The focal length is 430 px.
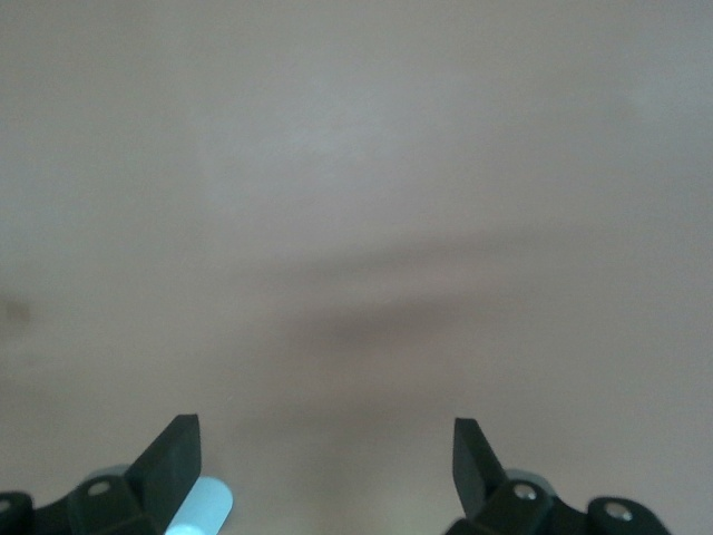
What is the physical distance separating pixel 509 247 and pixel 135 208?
0.48 meters

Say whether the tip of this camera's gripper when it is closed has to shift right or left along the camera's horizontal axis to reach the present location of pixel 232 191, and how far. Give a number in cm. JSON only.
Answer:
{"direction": "left", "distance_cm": 14.9}

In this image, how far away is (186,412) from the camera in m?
0.60

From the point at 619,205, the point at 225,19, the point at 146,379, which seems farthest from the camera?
the point at 146,379

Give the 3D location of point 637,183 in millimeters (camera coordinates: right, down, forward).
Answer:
(354, -109, 543)

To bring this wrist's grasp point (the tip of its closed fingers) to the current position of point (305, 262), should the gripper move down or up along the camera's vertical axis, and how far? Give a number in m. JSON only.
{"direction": "up", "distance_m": 0.069}

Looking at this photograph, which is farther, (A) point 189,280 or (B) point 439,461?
(B) point 439,461

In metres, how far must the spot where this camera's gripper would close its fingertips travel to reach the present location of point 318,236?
0.41

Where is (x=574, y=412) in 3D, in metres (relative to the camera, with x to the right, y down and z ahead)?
(0.304, 0.203, 0.606)

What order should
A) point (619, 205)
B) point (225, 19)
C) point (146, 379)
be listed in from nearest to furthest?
point (225, 19)
point (619, 205)
point (146, 379)

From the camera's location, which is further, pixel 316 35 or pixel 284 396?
pixel 284 396

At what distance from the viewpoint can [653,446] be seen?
24.33 inches

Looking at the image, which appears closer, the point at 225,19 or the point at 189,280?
the point at 225,19

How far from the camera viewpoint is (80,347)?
22.92 inches

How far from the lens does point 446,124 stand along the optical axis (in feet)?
1.73

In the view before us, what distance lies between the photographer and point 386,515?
63.6 centimetres

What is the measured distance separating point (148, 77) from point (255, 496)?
1.921ft

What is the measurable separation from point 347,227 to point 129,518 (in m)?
0.47

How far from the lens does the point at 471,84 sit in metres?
0.52

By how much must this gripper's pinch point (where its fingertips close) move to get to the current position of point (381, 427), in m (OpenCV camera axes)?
(0.042, 0.164, 0.444)

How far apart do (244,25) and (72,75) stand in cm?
21.7

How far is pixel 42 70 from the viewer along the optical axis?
51.3cm

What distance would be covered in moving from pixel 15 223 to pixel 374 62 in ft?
1.64

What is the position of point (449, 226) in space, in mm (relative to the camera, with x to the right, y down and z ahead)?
(116, -54, 553)

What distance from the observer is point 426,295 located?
22.47 inches

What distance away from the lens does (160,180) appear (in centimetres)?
53.9

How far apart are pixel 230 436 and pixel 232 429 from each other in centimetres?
1.1
